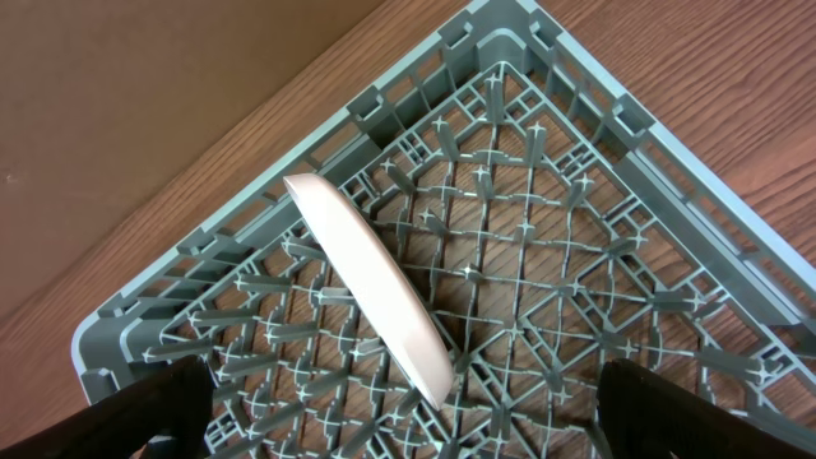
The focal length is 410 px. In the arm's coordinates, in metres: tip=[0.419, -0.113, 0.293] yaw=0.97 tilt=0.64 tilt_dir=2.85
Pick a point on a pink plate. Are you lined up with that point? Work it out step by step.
Pink plate: at (370, 287)
Where the gripper would land if lowered straight down: (475, 321)
Offset right in the picture ≈ -0.039 m
Offset up in the picture ≈ 0.024 m
Picture right, in the arm's axes = (cos(yaw), sin(yaw)) = (cos(0.97), sin(0.97)) = (0.565, 0.825)
Picture up, in the arm's axes = (-sin(yaw), cos(yaw)) = (-0.825, 0.565)
Move = offset right * picture right + offset up * picture up = -0.039 * (0.565, 0.825) + 0.024 * (-0.825, 0.565) = (-0.042, -0.019) m
Target = tip + move = (0.419, -0.113) + (-0.042, -0.019) = (0.377, -0.132) m
Length of the move = sqrt((-0.042)^2 + (-0.019)^2) = 0.046 m
Lined up (within 0.02 m)? 0.046 >= 0.02, so no
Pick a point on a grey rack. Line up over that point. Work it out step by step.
Grey rack: at (638, 140)
Where the gripper would land if lowered straight down: (475, 321)
Offset right in the picture ≈ 0.123 m
Offset up in the picture ≈ 0.132 m
Picture right, in the arm's axes = (cos(yaw), sin(yaw)) = (cos(0.97), sin(0.97)) = (0.565, 0.825)
Picture up, in the arm's axes = (-sin(yaw), cos(yaw)) = (-0.825, 0.565)
Move = offset right * picture right + offset up * picture up = 0.123 * (0.565, 0.825) + 0.132 * (-0.825, 0.565) = (-0.039, 0.176) m
Target = tip + move = (0.419, -0.113) + (-0.039, 0.176) = (0.380, 0.063) m
Length of the move = sqrt((-0.039)^2 + 0.176^2) = 0.180 m
Lined up before the move (within 0.02 m)? 0.180 >= 0.02, so no
